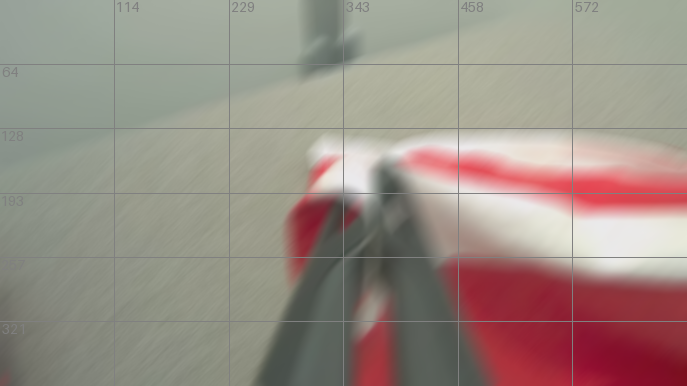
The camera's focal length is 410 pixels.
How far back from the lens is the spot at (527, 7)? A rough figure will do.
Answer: 840 millimeters
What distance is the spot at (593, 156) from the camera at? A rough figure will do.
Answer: 293 millimeters
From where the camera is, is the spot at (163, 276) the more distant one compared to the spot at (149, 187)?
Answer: no
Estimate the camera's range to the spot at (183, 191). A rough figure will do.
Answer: 290 millimeters
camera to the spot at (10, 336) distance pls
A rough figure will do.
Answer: 224 millimeters
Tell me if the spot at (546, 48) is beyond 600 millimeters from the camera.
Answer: no
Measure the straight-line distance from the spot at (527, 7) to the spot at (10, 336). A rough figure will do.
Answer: 975 millimeters
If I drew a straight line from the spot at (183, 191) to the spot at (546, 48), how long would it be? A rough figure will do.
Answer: 396 millimeters
